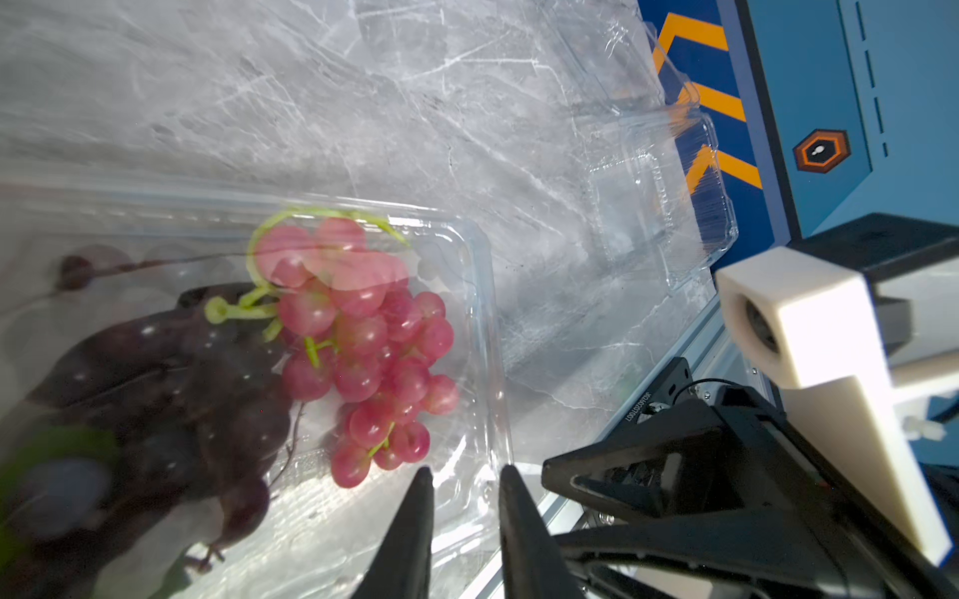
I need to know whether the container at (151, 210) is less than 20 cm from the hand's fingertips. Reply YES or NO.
YES.

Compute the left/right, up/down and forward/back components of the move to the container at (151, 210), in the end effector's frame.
Left 13.4 cm / up 5.4 cm / forward 7.9 cm.

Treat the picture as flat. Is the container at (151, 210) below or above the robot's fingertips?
Above.

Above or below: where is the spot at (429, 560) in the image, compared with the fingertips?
Below.

